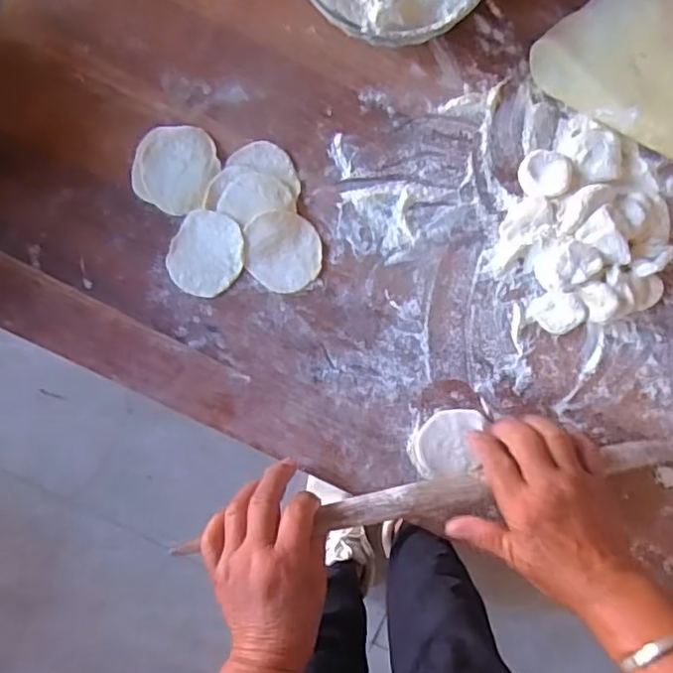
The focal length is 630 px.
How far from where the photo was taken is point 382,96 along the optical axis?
0.489m

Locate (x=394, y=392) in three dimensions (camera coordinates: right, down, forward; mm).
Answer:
(47, 45, 504)

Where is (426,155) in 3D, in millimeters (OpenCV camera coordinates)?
(70, -142, 491)

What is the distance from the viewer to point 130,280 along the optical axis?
0.509 metres

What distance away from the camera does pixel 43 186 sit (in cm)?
50.5

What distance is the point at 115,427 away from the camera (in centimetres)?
114.1

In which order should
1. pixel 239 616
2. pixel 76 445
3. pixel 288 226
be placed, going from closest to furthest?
pixel 239 616
pixel 288 226
pixel 76 445

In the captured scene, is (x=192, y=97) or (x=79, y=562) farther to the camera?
(x=79, y=562)

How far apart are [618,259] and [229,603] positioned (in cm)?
37.8

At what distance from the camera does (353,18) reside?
0.419 metres

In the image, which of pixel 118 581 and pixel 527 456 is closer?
pixel 527 456

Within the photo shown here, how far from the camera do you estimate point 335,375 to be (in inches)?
19.88

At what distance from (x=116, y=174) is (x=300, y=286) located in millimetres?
172

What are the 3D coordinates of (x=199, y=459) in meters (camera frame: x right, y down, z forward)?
(-0.251, 0.224, 1.142)

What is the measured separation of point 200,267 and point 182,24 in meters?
0.189

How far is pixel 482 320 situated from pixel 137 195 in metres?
0.292

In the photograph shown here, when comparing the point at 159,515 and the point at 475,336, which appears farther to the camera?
the point at 159,515

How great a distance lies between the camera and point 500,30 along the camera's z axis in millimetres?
478

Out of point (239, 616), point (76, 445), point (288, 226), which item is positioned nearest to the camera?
point (239, 616)

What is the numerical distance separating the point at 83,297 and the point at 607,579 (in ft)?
1.429

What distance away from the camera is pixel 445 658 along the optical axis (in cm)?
62.8

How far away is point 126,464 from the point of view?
1.146 meters

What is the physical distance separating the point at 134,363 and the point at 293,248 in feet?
0.526
